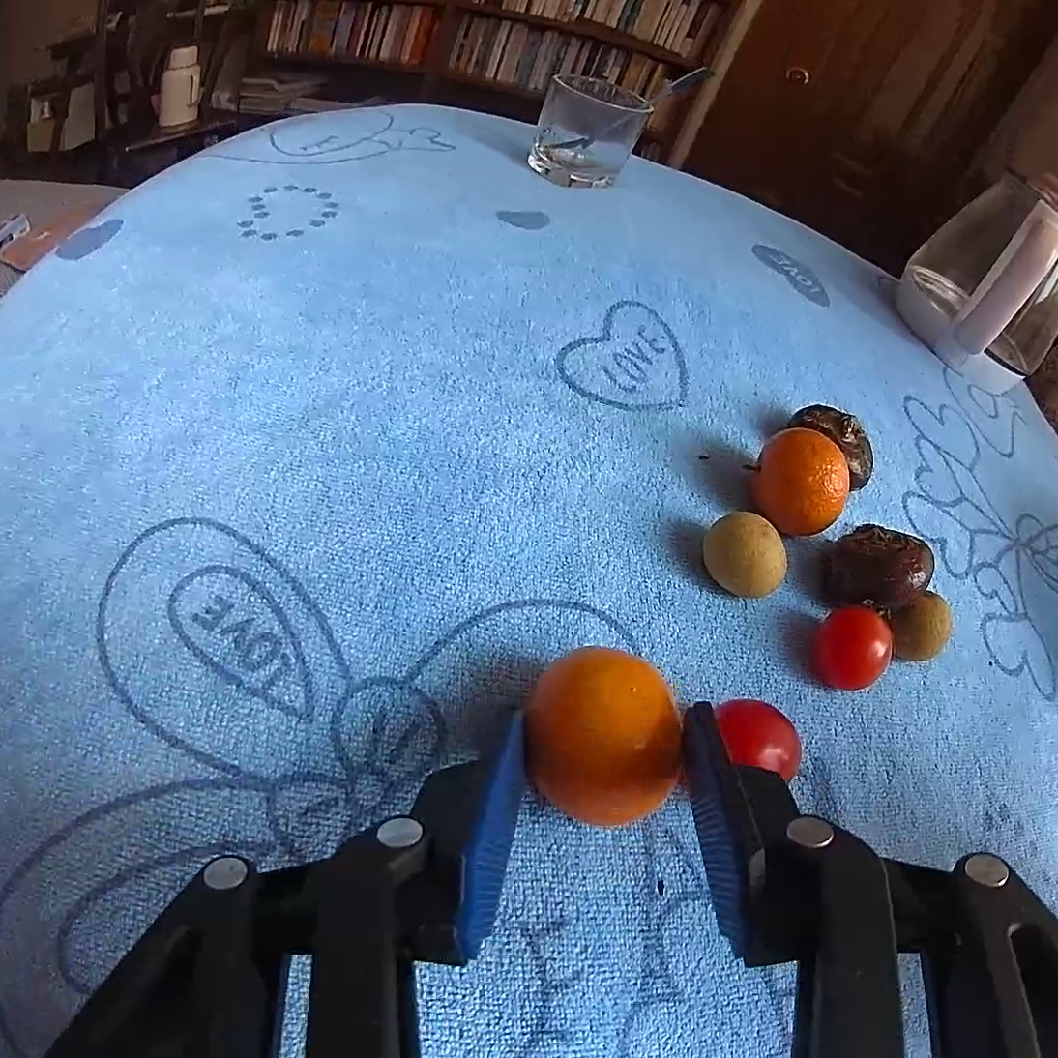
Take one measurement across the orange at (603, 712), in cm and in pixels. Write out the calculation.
True size ≈ 3.8 cm
Edge pixels: (603, 648), (603, 826)
Apparent size = 826 - 648 = 178 px
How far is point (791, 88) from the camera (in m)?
1.364
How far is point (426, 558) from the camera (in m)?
0.159
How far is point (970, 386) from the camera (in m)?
0.411
